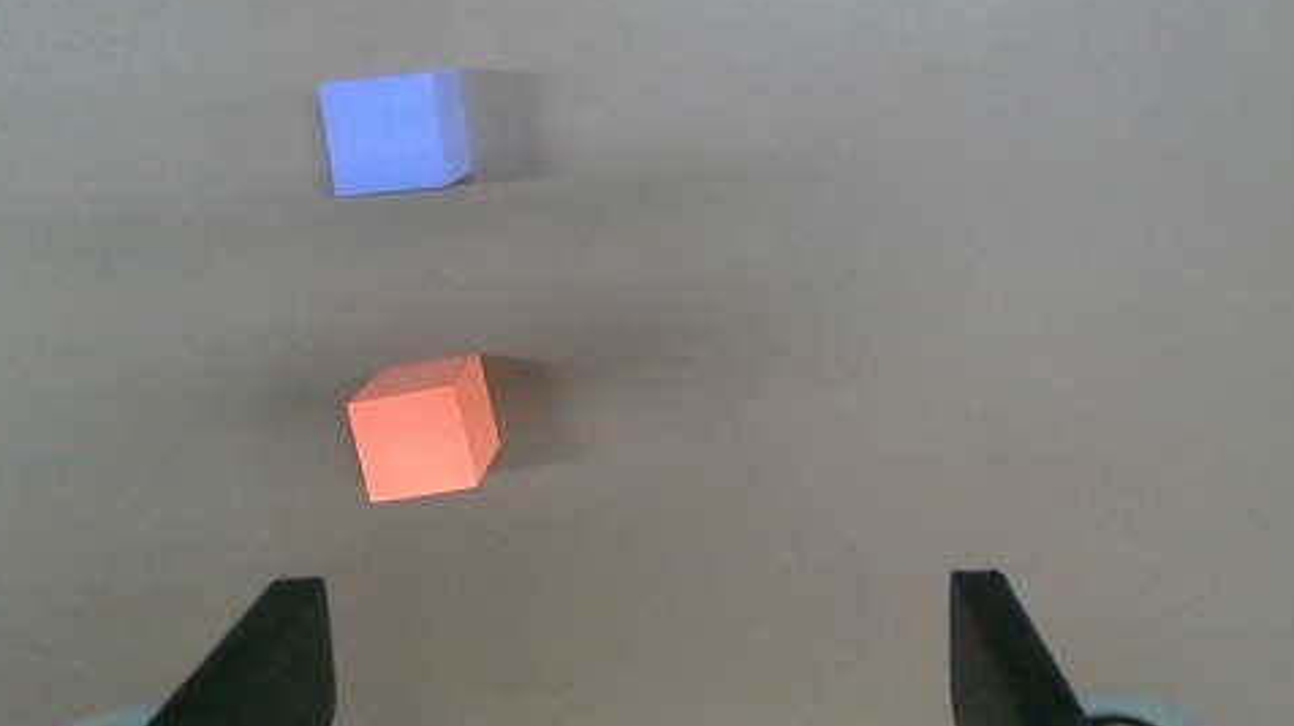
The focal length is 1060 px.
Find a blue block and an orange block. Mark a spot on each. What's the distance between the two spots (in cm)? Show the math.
Blue block: at (392, 129), depth ~ 54.4 cm
Orange block: at (422, 422), depth ~ 57.7 cm
Gap across the image ~ 15.9 cm
Depth gap = 57.7 - 54.4 = 3.3 cm
Total distance = sqrt(gap across the image**2 + depth gap**2) = sqrt(15.9**2 + 3.3**2) = 16.2 cm
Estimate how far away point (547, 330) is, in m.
0.630
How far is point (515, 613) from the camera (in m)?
0.666
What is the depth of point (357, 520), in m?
0.656
